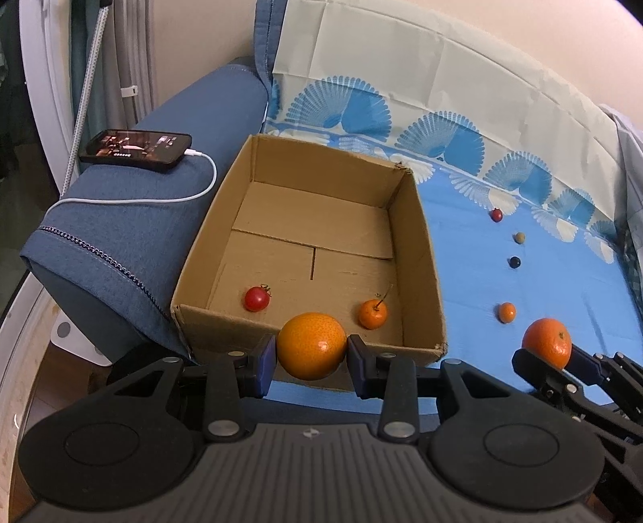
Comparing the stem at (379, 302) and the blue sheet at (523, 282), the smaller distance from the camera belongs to the stem.
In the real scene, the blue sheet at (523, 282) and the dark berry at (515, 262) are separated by 4.8 cm, point to point.
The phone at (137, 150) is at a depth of 31.6 cm.
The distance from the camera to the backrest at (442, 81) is 59.6 cm.
